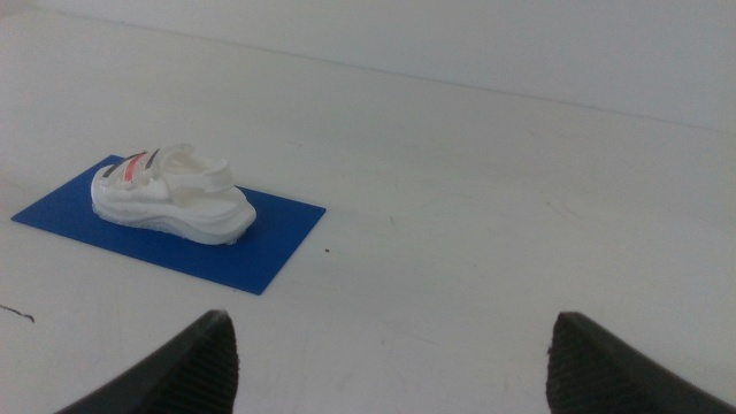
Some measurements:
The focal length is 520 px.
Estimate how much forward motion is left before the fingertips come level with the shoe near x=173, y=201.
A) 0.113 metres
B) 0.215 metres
B)

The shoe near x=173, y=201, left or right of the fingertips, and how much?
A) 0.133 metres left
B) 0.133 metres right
A)

